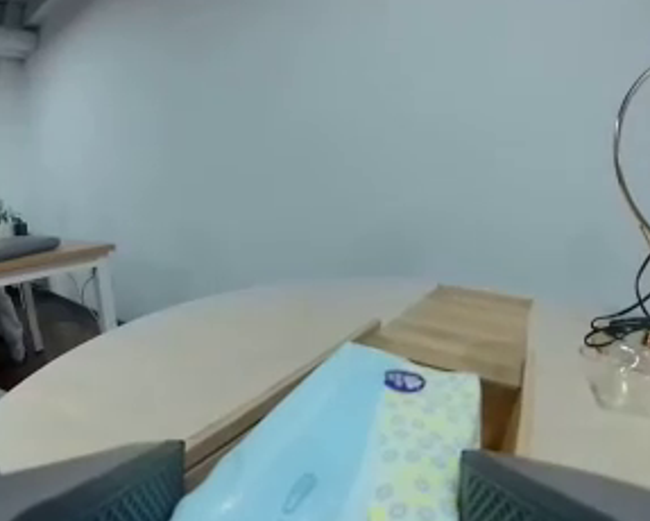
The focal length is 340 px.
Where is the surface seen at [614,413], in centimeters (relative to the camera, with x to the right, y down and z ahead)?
(27.9, 14.2, 24.9)

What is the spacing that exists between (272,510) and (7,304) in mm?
2259

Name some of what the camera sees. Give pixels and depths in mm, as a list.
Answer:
- round bench [189,363]: 348 mm
- pale blue plastic tissue pack [336,485]: 75 mm
- long wooden box [463,331]: 259 mm

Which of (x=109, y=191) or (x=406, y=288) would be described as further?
(x=109, y=191)

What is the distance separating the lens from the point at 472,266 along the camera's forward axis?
3.593 ft

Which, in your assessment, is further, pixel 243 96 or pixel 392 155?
pixel 243 96

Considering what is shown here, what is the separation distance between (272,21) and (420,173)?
891 mm

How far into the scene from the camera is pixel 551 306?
0.556 metres

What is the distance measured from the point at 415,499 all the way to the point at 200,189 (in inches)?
65.67

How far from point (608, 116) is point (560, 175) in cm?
24.5

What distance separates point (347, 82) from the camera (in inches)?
46.29

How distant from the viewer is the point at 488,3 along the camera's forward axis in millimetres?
916

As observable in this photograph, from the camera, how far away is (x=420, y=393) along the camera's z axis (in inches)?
4.21

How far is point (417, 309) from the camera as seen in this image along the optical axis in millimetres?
314

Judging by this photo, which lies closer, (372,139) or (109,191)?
(372,139)

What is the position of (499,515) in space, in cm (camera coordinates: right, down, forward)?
(4.0, 5.6, 6.0)

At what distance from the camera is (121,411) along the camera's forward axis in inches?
10.03

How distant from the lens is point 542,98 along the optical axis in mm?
911
